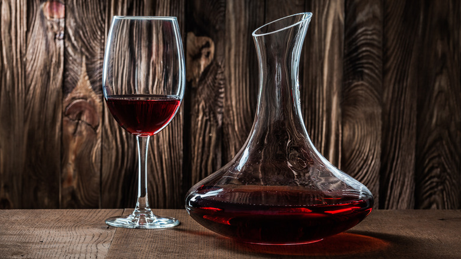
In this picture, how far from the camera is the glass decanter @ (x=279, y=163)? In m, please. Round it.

I'd estimate 0.82 m.

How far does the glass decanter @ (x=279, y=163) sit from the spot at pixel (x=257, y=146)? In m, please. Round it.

Close to 0.03 m.

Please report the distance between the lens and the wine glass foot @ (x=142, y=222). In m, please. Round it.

0.88 m.

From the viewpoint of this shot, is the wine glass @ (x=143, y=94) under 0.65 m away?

No.

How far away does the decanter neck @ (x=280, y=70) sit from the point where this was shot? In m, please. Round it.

Depth: 0.82 m.

